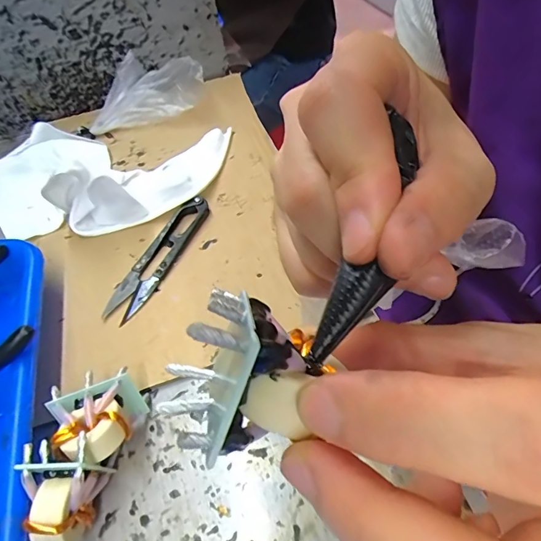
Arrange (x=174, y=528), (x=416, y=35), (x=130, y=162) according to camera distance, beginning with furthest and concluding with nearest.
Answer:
1. (x=130, y=162)
2. (x=416, y=35)
3. (x=174, y=528)

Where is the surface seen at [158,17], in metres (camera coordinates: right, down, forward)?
(-0.098, -0.222, 0.369)

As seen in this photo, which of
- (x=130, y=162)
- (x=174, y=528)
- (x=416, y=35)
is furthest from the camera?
(x=130, y=162)

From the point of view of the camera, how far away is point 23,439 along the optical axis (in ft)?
0.623

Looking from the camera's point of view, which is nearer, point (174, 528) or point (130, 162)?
point (174, 528)

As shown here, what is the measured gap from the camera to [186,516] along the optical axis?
0.188 metres

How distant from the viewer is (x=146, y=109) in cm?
37.3

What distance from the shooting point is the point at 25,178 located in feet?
1.135

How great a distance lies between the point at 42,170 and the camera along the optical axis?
351 mm

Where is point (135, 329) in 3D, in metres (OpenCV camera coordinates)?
(-0.079, 0.035, 0.249)

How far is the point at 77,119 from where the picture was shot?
405 millimetres

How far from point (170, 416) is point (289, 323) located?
0.079 m

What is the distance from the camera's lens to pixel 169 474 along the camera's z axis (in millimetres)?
200

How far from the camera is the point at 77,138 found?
361mm

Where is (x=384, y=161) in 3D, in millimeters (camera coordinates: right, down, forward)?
(27, -25, 96)

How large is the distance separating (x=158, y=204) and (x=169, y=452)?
0.167 meters

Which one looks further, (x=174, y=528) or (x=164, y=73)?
(x=164, y=73)

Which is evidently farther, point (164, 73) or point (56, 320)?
point (164, 73)

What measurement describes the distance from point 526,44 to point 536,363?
15.7 cm

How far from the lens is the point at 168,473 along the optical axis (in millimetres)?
200

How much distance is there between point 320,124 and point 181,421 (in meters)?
0.170

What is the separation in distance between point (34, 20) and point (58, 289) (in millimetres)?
233

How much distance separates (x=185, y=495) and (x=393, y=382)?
158 millimetres
